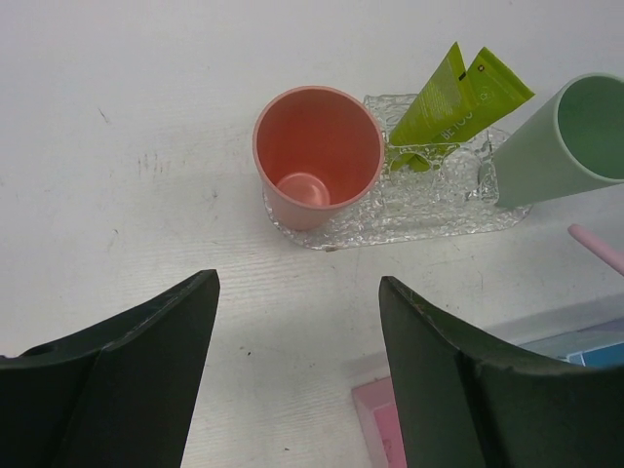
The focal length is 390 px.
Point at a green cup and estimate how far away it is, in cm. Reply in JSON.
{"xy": [566, 151], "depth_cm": 27.4}
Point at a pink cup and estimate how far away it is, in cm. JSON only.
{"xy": [317, 138], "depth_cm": 31.9}
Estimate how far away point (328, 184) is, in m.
0.38
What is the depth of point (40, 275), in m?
0.34
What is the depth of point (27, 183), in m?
0.35
